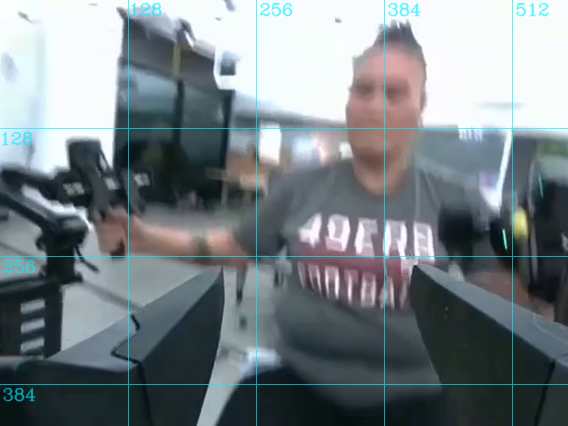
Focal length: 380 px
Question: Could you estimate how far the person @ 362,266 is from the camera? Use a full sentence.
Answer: The estimated depth of the person @ 362,266 from the camera is 69 cm.

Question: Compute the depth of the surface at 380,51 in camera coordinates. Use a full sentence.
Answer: The surface at 380,51 sits 65 cm from the camera.

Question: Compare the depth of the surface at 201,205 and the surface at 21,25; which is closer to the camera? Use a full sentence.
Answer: The surface at 201,205 and the surface at 21,25 differ in depth, and the closer of them is the surface at 21,25.

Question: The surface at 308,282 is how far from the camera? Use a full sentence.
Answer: The surface at 308,282 has a depth from the camera of 74 cm.

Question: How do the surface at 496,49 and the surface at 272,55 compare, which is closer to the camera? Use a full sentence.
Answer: Of the surface at 496,49 and the surface at 272,55, nearest the camera position is the surface at 496,49.

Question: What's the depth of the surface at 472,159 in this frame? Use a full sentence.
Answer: Relative to the camera, the surface at 472,159 sits at a depth of 380 cm.

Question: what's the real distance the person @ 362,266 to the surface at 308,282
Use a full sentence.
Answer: The segment joining the person @ 362,266 and the surface at 308,282 has a length of 11 cm.

